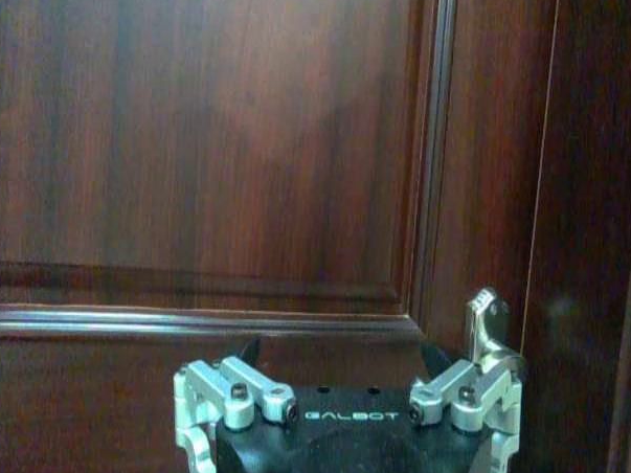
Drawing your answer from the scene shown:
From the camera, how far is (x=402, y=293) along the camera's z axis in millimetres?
343

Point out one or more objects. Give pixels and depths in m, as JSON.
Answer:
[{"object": "door panel", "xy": [194, 149], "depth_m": 0.294}, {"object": "handle", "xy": [487, 319], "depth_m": 0.347}]

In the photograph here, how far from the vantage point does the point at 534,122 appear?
348mm

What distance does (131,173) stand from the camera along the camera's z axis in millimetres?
287

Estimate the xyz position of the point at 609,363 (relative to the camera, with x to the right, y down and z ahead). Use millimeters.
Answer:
(251, 82, 279)

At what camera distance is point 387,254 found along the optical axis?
33.7 cm

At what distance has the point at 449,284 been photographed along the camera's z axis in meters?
0.348

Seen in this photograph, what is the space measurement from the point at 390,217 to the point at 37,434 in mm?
341

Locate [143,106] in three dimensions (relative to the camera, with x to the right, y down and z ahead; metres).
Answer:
(-0.143, -0.082, 0.284)

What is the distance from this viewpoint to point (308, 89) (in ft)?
1.010

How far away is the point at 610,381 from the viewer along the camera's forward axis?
0.911 ft

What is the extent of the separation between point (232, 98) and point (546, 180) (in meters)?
0.318

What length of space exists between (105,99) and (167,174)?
2.55 inches

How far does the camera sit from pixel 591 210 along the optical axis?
0.974 feet

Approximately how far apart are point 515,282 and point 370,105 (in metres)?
0.215

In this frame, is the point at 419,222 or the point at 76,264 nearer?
the point at 76,264
